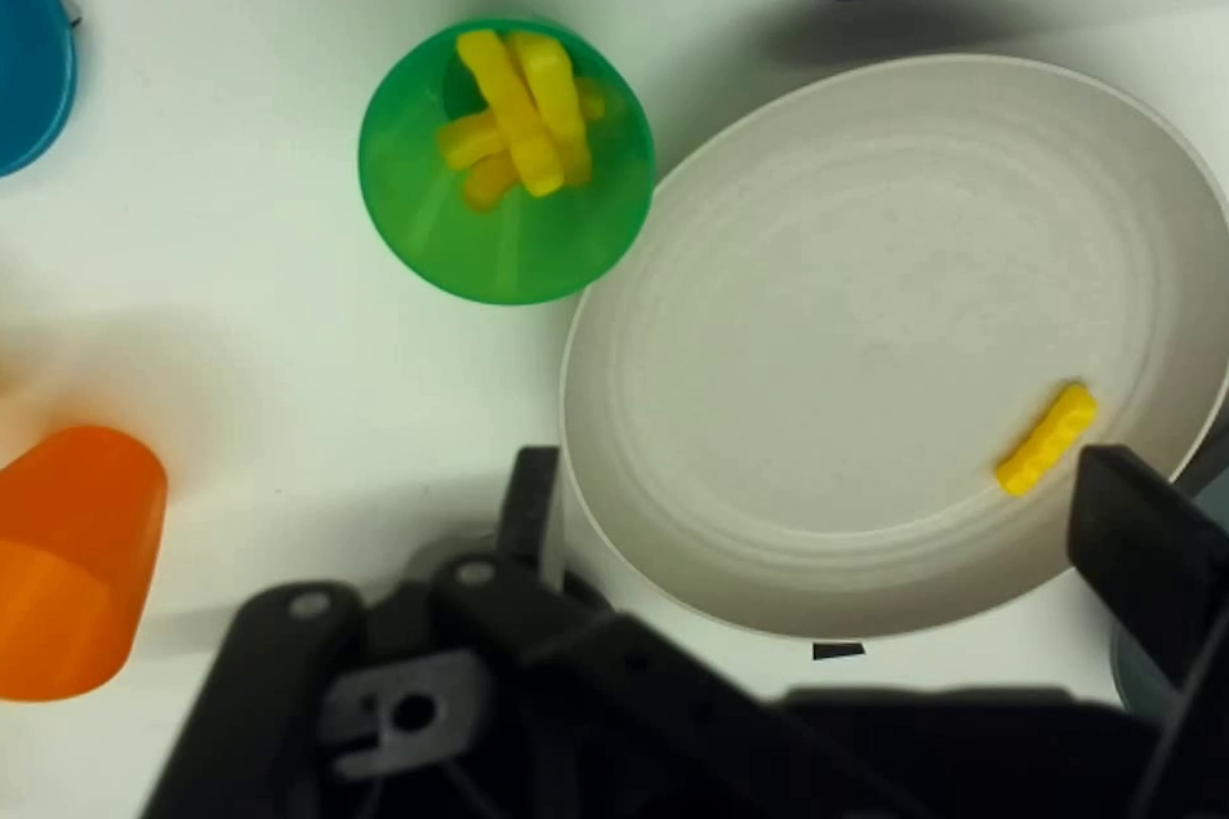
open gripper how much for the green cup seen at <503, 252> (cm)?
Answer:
8.1 cm
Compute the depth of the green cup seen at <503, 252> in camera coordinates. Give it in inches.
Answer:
11.3 in
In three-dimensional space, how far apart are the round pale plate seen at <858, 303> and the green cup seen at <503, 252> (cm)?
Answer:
14.5 cm
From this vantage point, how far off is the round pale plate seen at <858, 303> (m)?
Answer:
0.359 m
